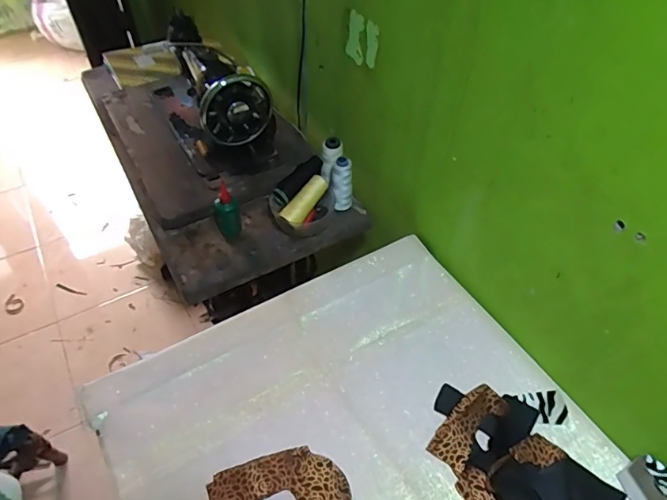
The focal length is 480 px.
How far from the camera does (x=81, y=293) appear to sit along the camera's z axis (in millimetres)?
1729

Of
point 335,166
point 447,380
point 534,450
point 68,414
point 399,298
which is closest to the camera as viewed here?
point 534,450

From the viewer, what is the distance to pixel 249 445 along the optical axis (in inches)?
25.61

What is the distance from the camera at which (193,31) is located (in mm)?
1043

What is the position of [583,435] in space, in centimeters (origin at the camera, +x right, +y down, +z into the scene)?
(34.7, 25.8, 66.9)

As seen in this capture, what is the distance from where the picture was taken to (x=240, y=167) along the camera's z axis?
1031 mm

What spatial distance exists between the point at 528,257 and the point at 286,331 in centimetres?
38.5

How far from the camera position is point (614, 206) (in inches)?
20.68

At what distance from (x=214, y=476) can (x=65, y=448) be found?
1020 mm

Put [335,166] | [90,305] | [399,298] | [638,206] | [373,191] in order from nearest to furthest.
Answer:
[638,206]
[399,298]
[335,166]
[373,191]
[90,305]

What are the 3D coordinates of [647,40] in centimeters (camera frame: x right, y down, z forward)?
(28.2, -18.8, 43.4)

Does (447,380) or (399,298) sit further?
(399,298)

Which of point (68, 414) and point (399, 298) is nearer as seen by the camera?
point (399, 298)

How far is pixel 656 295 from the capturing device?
527 millimetres

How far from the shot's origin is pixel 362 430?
0.67 metres

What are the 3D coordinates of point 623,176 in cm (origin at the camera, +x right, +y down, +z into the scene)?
(30.3, -7.7, 50.3)

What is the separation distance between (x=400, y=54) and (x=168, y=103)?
2.095ft

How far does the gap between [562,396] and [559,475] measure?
0.12 m

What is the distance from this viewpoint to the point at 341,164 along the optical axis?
2.917 feet

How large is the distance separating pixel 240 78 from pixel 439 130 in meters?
0.37

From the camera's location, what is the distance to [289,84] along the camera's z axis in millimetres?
1211

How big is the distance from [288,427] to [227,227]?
399mm

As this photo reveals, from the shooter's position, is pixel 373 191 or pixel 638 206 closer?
pixel 638 206
